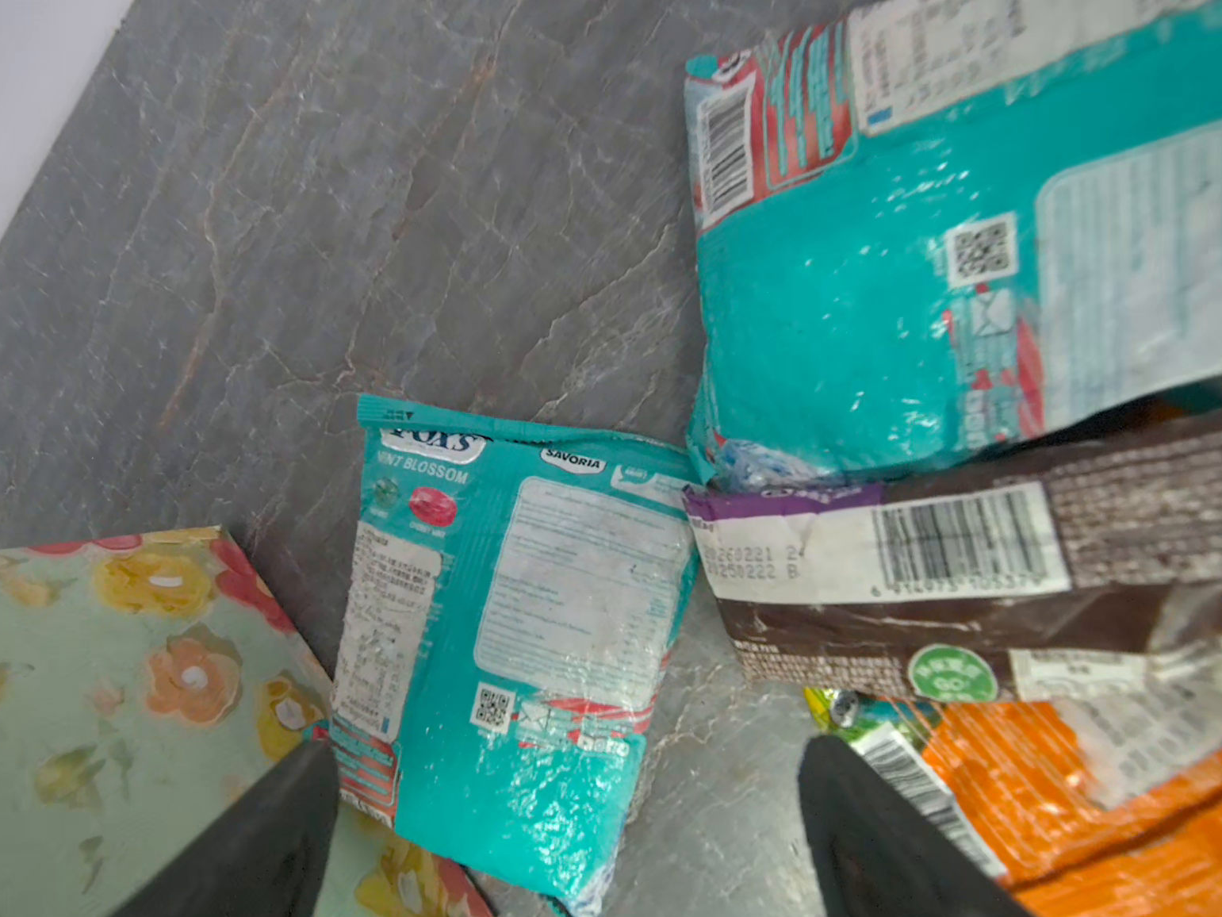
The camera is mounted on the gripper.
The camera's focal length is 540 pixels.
(1) If I tell someone standing where the camera is to look right of the teal snack packet at <524, 553> to find the blue packet at <1000, 193>, is that correct advice?
Solution: yes
(2) Which side of the blue packet at <1000, 193>, left or right from the camera's view, can a gripper come in from sideways with no risk of bumping the teal snack packet at <524, 553>?
Solution: right
(3) If the blue packet at <1000, 193> and the teal snack packet at <524, 553> were lined up directly in front of the lens without changing how far each is from it, which would stay fully visible, the teal snack packet at <524, 553> or the blue packet at <1000, 193>?
Solution: the blue packet
(4) Scanning the photo from top to bottom, which of the blue packet at <1000, 193> or the teal snack packet at <524, 553> would you reach first?
Solution: the blue packet
(5) Suppose the blue packet at <1000, 193> and the teal snack packet at <524, 553> were shifted, keeping their distances from the camera, so it looked straight through both. Which would be at the back, the teal snack packet at <524, 553> or the blue packet at <1000, 193>?
Solution: the teal snack packet
